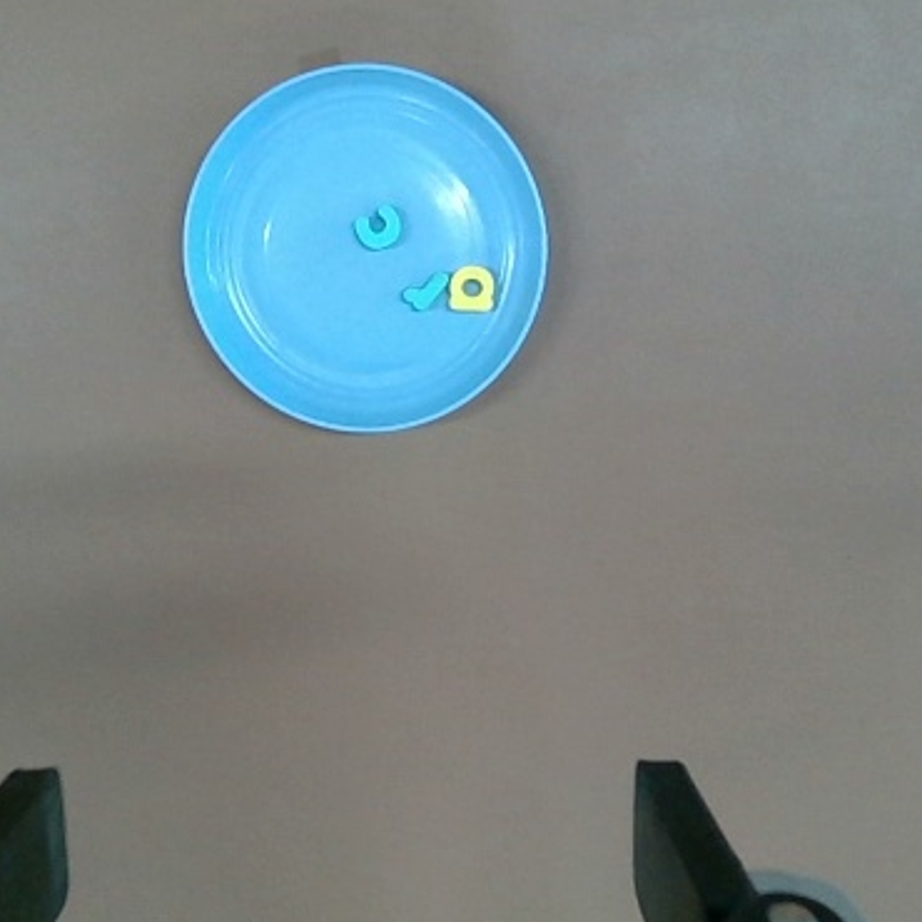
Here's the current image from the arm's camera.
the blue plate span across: 7.8 inches
